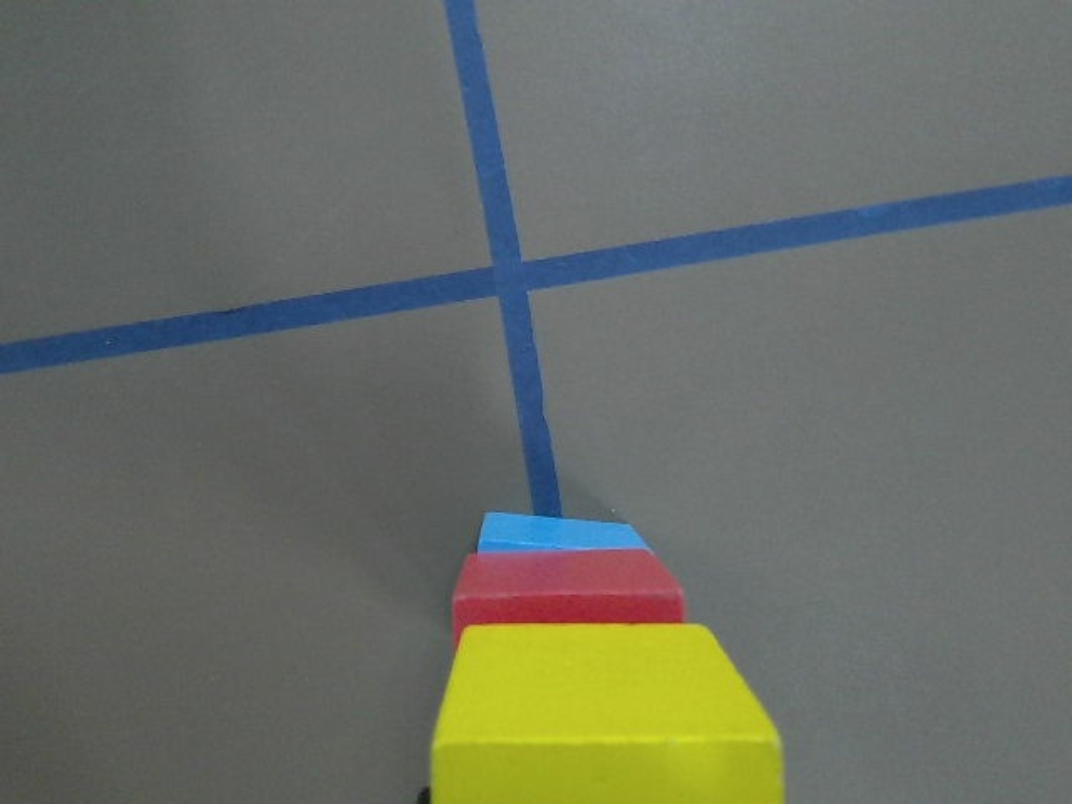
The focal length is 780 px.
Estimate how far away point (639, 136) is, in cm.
26.5
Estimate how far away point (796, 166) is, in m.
0.27
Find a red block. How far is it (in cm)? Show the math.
Location: (548, 585)
Opposite edges: (454, 598), (674, 579)
Size in pixels = √((674 - 454)² + (598 - 579)²) = 221 px
True size ≈ 5.2 cm
Distance from the camera = focal length · true size / size in pixels = 780 · 5.2 / 221 = 18.4 cm
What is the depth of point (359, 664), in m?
0.27
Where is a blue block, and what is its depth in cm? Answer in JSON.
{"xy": [508, 531], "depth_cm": 24.0}
